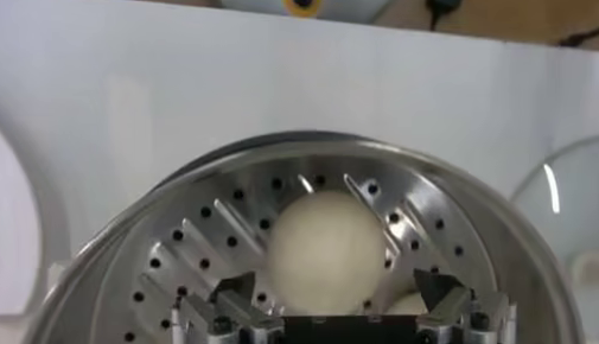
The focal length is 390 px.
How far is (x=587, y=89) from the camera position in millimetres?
421

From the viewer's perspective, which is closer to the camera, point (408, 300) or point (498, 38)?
point (408, 300)

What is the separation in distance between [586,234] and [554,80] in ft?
0.597

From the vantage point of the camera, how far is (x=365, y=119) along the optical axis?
1.310 feet

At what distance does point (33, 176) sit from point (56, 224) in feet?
0.162

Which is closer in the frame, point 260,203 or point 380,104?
point 260,203

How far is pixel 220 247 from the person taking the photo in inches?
9.77

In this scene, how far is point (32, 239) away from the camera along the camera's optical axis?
1.171 ft

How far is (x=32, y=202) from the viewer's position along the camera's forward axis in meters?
0.352

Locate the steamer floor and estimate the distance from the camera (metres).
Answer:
[163, 285], 0.249 metres

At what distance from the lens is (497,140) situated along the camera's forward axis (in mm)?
413

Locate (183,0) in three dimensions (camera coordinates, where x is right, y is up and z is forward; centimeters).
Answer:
(-27.7, 40.9, 96.7)

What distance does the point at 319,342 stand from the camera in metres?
0.149

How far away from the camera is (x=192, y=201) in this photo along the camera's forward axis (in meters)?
0.241

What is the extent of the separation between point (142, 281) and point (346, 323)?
14.7 centimetres

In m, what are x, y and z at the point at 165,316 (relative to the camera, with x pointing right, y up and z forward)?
(-0.086, -0.093, 0.251)

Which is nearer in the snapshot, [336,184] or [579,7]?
[336,184]

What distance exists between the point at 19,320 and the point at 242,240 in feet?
0.393
